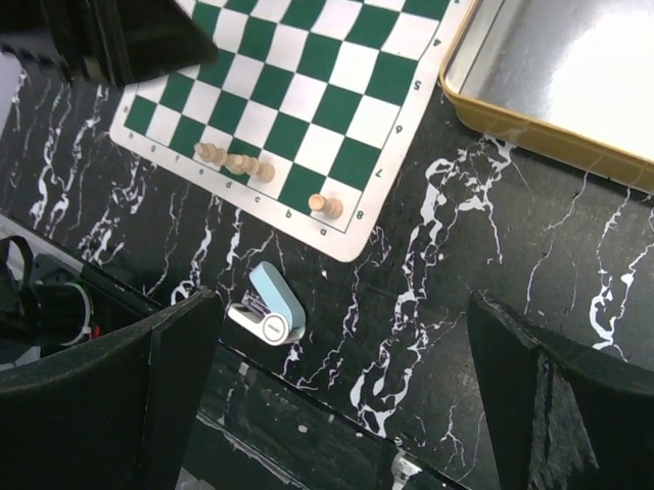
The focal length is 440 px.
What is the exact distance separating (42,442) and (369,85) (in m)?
0.34

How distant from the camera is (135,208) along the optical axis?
0.48m

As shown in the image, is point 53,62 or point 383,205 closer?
point 53,62

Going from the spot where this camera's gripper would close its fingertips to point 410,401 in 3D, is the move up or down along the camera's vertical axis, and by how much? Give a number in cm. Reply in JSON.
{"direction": "down", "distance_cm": 9.8}

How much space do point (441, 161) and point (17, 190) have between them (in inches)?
21.00

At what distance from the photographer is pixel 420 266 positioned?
1.088 ft

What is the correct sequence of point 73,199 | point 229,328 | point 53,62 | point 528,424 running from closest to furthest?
point 528,424 → point 53,62 → point 229,328 → point 73,199

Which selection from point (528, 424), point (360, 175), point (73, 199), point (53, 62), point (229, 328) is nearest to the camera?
point (528, 424)

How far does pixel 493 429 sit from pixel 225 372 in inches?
13.01

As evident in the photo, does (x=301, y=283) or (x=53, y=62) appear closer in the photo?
(x=53, y=62)

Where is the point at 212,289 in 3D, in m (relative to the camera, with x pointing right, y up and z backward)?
(-0.106, -0.042, -0.423)

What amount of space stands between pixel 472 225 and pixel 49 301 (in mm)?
398

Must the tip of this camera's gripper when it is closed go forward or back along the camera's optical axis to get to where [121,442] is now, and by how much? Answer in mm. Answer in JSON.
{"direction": "back", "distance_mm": 58}

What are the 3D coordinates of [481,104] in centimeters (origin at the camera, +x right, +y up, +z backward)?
(9.7, 8.8, -26.9)

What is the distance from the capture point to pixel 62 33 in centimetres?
21.7

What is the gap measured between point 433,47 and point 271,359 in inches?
11.38

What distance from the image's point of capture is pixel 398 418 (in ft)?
1.08

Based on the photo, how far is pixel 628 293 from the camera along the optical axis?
0.871 ft

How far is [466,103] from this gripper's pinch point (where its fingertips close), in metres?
0.19

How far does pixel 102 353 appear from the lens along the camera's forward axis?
0.300 feet

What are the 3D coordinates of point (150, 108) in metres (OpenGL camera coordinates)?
(-0.184, 0.143, -0.482)

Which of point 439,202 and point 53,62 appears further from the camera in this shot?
point 439,202

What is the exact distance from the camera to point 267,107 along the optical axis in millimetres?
411

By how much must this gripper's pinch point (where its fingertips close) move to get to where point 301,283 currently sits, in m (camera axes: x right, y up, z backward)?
(-0.025, -0.013, -0.229)

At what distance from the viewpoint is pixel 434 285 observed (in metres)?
0.33

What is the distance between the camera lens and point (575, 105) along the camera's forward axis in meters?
0.29

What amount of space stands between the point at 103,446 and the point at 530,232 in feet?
0.93
